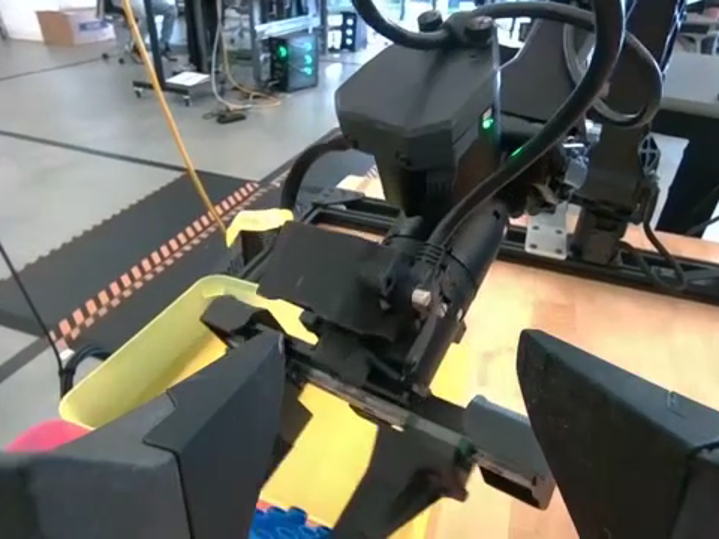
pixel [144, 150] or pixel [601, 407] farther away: pixel [144, 150]
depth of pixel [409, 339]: 0.19 m
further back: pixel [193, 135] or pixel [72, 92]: pixel [72, 92]
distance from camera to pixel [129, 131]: 3.55 m
